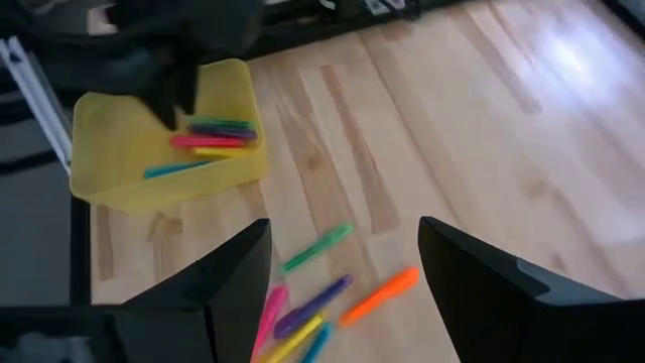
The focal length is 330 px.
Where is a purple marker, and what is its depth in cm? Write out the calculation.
Position in the image: (300, 314)
Opposite edges: (274, 334), (351, 277)
Size in the image = sqrt((351 - 274)^2 + (334 - 277)^2) = 96 px
True size ≈ 8.8 cm
Distance = focal length * true size / size in the image = 330 * 8.8 / 96 = 30.3 cm
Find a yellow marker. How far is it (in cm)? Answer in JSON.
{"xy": [296, 341], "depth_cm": 29.3}
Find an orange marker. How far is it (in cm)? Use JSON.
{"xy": [406, 278], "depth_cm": 31.4}
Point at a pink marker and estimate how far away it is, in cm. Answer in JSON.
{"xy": [276, 298], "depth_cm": 31.1}
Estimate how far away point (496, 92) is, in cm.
40.9
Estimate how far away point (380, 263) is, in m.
0.325
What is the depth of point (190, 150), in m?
0.384
